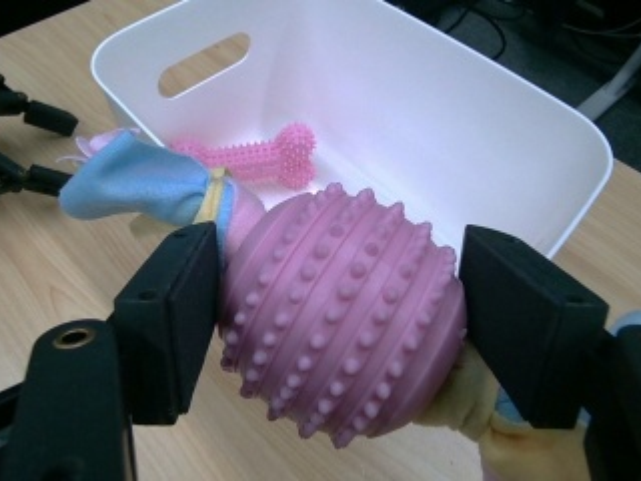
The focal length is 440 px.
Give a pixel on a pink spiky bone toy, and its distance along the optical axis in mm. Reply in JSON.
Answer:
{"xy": [255, 155], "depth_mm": 344}

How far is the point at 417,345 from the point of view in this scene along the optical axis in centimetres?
8.6

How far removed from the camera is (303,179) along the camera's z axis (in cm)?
36.9

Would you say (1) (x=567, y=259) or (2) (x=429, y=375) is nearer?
(2) (x=429, y=375)

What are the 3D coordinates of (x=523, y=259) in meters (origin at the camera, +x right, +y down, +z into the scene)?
(0.039, 0.004, 0.085)

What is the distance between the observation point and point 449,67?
0.281m

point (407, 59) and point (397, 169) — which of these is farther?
point (397, 169)

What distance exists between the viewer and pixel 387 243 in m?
0.092

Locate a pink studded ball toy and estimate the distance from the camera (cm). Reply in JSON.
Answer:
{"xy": [341, 309], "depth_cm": 8.5}

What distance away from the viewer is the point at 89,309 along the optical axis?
314 mm

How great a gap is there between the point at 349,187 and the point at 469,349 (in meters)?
0.291

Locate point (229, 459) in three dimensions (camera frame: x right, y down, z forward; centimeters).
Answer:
(-5.8, 13.8, 27.1)

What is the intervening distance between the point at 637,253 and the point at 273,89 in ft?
1.138

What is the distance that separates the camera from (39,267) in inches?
12.89

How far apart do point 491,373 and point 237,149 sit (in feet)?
0.942

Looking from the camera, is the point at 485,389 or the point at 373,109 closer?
the point at 485,389

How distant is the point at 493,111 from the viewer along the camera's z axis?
27.7 centimetres

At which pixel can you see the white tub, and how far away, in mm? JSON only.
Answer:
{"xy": [521, 121], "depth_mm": 267}

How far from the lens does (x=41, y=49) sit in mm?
457
